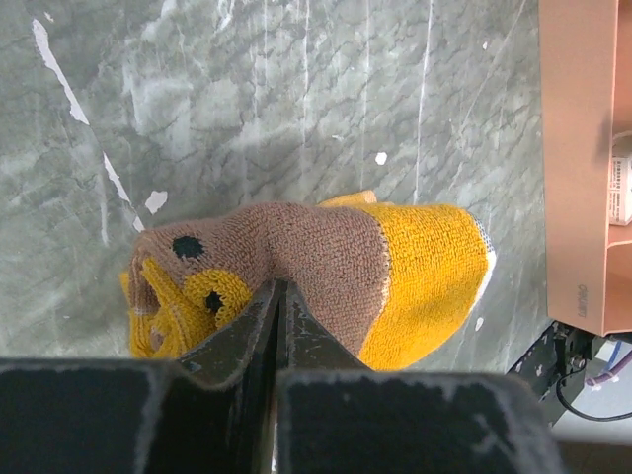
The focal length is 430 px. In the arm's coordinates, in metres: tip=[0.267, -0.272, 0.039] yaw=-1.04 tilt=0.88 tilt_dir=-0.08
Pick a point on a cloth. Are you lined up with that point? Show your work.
Cloth: pixel (388, 264)
Spot straight below the gripper: (236, 266)
Gap right in the picture ≈ 0.031 m
Gap up in the picture ≈ 0.010 m
Picture right, in the arm's axes = (cos(yaw), sin(yaw)) = (cos(-1.04), sin(-1.04)) = (0.506, -0.862)
Picture up, in the arm's axes = (-sin(yaw), cos(yaw)) = (0.862, 0.506)
Move = gap right × picture right + gap up × picture up = 0.031 × (0.506, -0.862) + 0.010 × (0.862, 0.506) = (0.024, -0.022) m
New position = tip + move = (0.267, -0.272) + (0.024, -0.022) = (0.291, -0.294) m
Distance to move = √(0.024² + (-0.022)²) = 0.033 m
Lined up (within 0.02 m)? 0.033 ≥ 0.02, so no
